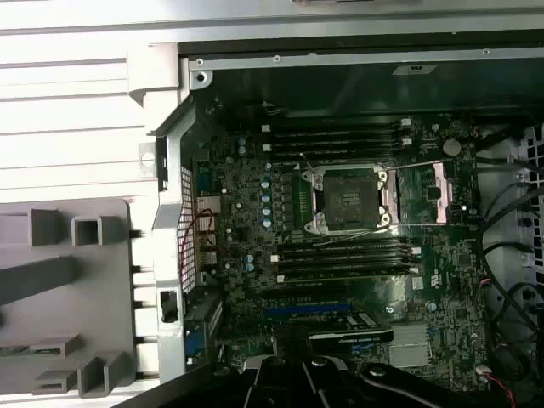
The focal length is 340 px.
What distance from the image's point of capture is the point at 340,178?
363mm

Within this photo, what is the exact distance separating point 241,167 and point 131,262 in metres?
0.163

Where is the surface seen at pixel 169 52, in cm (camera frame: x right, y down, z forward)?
(-6.4, -9.9, 21.3)

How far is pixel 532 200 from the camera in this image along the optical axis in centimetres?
36.7

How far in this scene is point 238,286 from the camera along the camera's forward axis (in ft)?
1.180

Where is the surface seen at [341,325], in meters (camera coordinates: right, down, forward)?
(0.064, 0.106, 0.304)

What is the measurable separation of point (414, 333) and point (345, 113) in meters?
0.247

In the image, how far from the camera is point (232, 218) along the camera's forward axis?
361 millimetres

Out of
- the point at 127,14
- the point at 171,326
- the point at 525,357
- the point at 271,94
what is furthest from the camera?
the point at 127,14

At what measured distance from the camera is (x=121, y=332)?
1.215ft

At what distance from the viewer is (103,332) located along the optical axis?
370 millimetres

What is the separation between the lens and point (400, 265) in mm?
358

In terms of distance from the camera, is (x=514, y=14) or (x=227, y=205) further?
(x=514, y=14)

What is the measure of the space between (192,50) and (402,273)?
29.1 centimetres

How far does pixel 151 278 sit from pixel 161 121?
22.0 centimetres

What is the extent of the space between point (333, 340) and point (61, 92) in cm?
39.5

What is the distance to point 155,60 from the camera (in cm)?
21.3

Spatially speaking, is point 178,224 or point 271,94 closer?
point 178,224

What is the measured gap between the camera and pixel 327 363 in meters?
0.111

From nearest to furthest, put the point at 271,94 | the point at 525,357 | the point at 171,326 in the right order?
the point at 171,326
the point at 271,94
the point at 525,357

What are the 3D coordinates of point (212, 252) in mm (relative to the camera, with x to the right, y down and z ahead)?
(-59, 46, 345)

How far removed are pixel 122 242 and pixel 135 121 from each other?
0.454 feet

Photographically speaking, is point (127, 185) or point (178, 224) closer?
point (178, 224)
